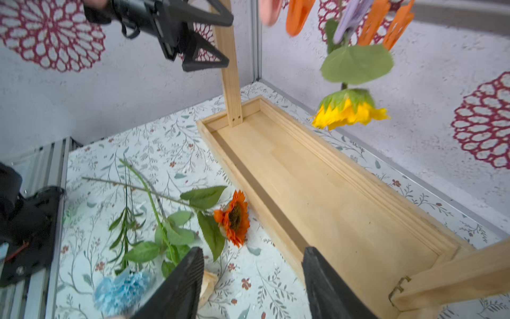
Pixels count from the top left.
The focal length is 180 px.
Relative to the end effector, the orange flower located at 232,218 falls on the left.
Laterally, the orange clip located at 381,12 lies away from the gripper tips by 15.5 centimeters to the right.
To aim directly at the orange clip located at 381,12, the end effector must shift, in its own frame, up.
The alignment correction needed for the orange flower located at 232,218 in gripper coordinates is 3.8 centimeters to the left and 15.1 centimeters down.
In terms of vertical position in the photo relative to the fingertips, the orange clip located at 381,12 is further up.
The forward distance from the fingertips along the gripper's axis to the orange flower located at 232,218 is 18.0 centimeters.
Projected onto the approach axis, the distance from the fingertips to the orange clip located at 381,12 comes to 20.6 centimeters.
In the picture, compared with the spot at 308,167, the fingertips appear lower.
